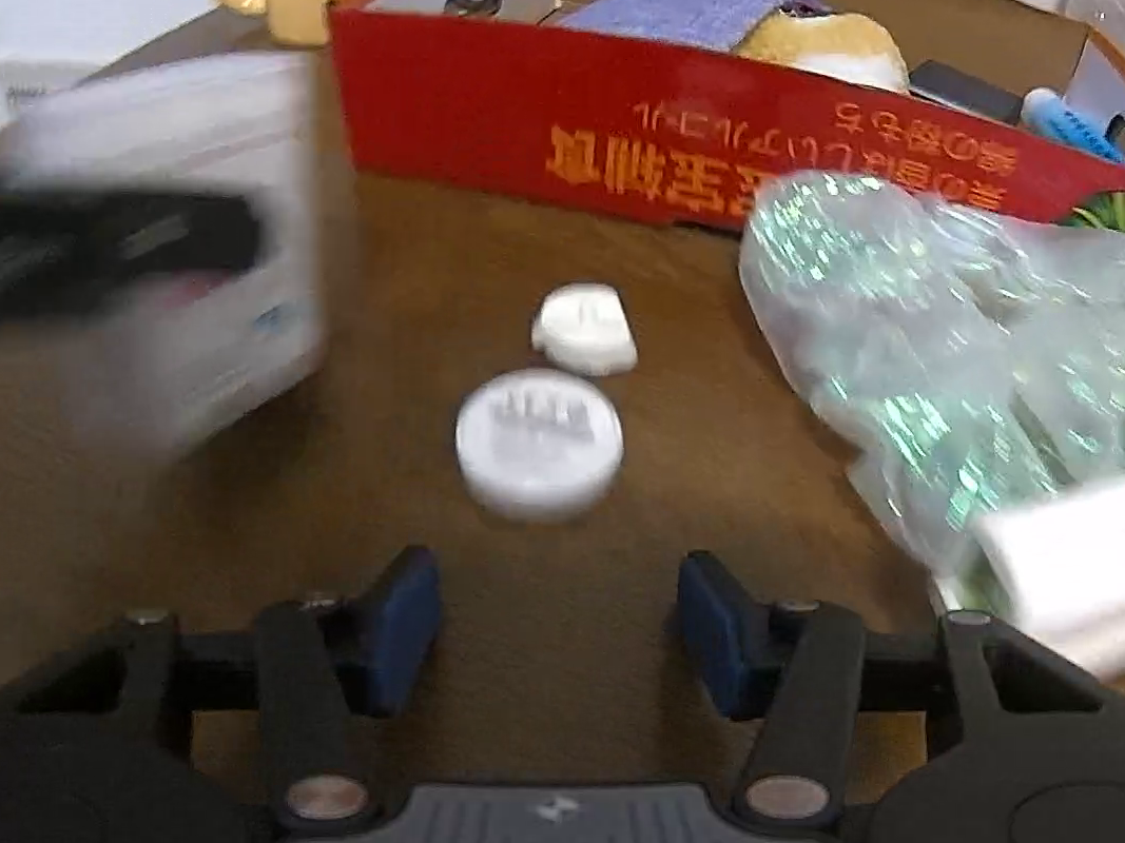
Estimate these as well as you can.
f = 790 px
- check: width of the white cap at column 539, row 437 < 0.1m?
- Yep.
- How far is the bubble-wrap bag at column 990, row 360 from me, looking through this camera? Use m.
- About 0.165m.
